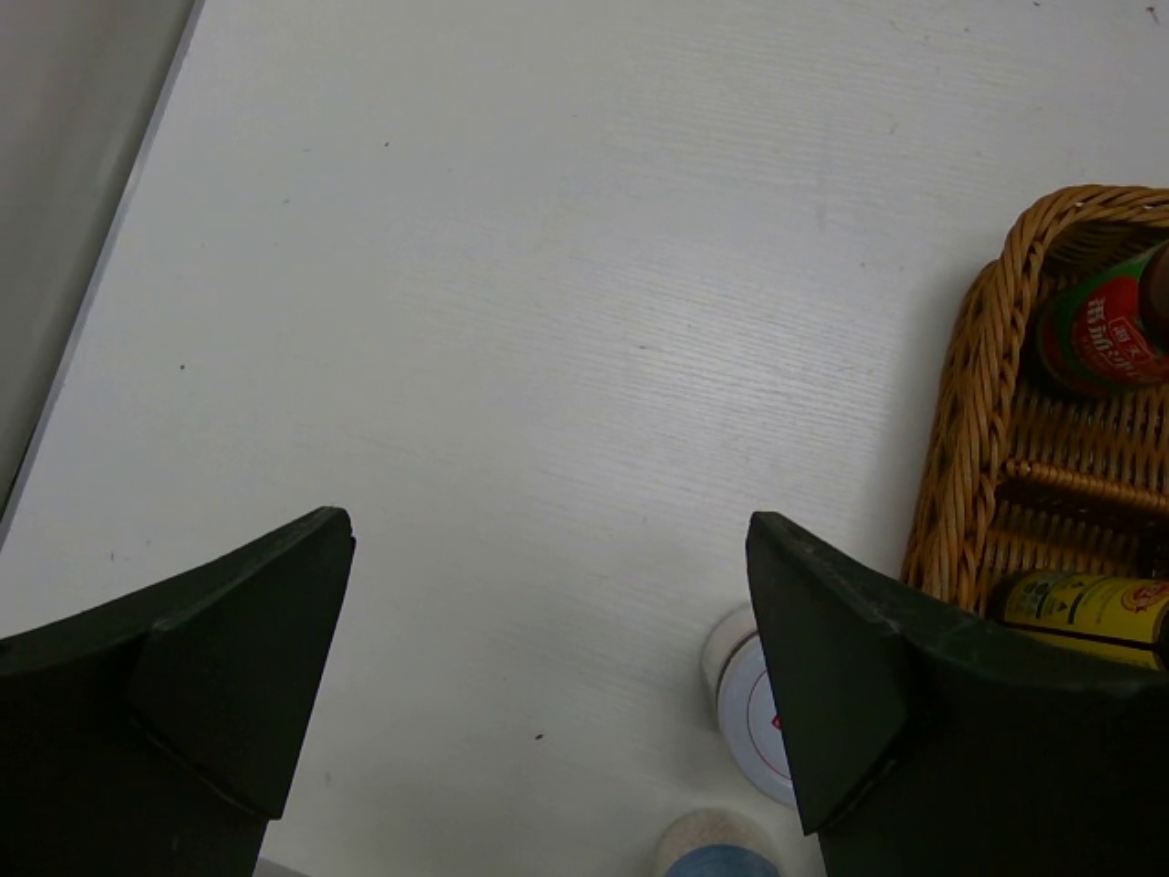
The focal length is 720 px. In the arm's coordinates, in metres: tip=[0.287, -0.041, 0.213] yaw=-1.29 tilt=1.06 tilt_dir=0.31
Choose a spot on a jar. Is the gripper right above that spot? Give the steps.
Jar: pixel (747, 686)
Spot straight below the gripper: (587, 551)
Offset right in the image ≈ 0.059 m
Offset up in the image ≈ -0.048 m
Image right, in the arm's axes = (cos(yaw), sin(yaw)) = (cos(-1.29), sin(-1.29)) = (0.277, -0.961)
Image up, in the arm's axes = (-sin(yaw), cos(yaw)) = (0.961, 0.277)
Move = offset right × image right + offset up × image up = 0.059 × (0.277, -0.961) + (-0.048) × (0.961, 0.277) = (-0.030, -0.070) m
Goal = tip + move = (0.287, -0.041) + (-0.030, -0.070) = (0.257, -0.111) m
Length of the move = √((-0.030)² + (-0.070)²) = 0.076 m
Lined up (within 0.02 m)? 0.076 ≥ 0.02, so no
